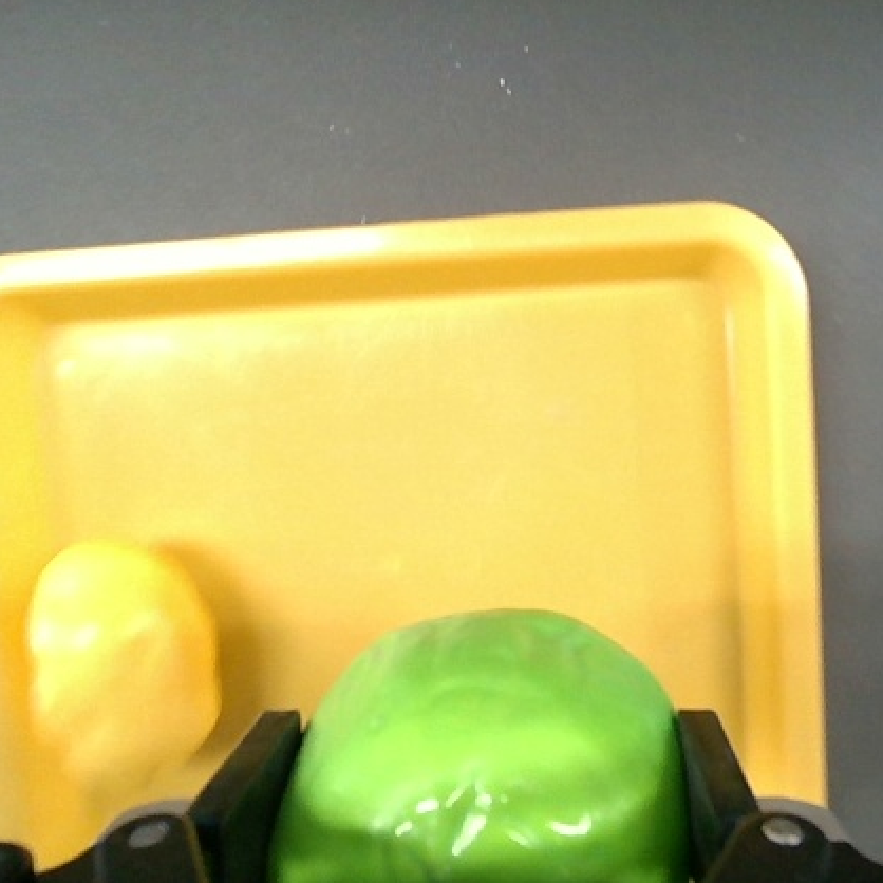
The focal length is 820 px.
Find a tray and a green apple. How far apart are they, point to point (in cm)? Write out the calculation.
Tray: at (377, 429), depth: about 32.4 cm
Green apple: at (484, 805), depth: about 11.9 cm
Offset in the image plane: about 8.3 cm
Depth offset = 32.4 - 11.9 = 20.5 cm
Total distance = sqrt(offset in the image plane^2 + depth offset^2) = sqrt(8.3^2 + 20.5^2) = 22.1 cm
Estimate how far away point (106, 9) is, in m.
0.315
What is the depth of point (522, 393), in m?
0.323
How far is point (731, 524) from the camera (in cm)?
32.6
